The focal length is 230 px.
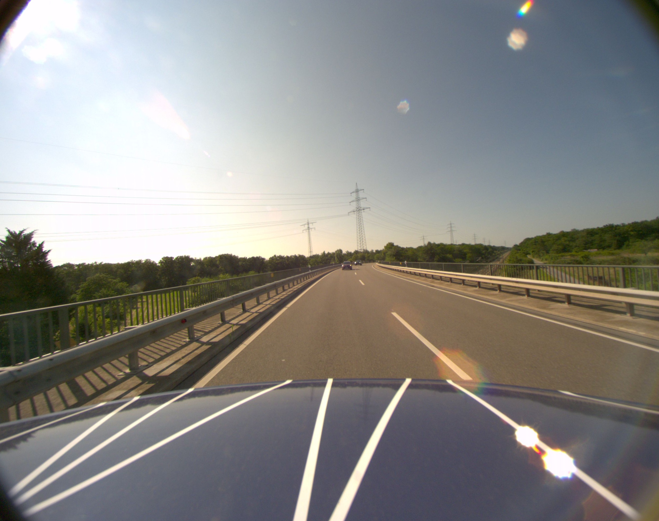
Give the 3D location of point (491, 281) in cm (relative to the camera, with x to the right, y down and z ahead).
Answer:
(622, 73, 896)

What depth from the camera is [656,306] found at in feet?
14.2

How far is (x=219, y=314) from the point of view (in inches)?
208

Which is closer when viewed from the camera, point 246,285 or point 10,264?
point 246,285

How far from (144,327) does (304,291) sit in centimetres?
892

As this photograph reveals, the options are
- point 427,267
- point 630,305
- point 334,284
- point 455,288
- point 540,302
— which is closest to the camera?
point 630,305

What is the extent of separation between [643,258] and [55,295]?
4693 inches

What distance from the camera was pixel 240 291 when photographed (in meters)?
9.32

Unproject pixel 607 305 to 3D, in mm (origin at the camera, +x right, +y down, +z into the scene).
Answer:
(6061, 917, 5064)

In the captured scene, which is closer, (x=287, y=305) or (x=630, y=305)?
(x=630, y=305)

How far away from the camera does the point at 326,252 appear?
67059mm

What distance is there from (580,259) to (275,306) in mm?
104060

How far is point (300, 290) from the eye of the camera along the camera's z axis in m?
13.3

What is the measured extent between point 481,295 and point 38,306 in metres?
35.9

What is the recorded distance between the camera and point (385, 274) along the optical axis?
25.0 m

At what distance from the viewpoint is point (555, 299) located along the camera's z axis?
24.6ft

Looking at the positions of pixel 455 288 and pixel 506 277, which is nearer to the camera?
pixel 506 277

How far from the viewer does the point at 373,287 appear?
13.8 m

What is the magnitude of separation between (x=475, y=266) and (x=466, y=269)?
2.71ft

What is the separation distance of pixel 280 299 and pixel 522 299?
9183mm

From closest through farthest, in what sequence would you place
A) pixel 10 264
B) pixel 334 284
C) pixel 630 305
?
pixel 630 305
pixel 334 284
pixel 10 264

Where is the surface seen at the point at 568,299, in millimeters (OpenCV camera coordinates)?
(6113, 923, 5951)

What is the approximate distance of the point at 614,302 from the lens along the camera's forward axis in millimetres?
4983
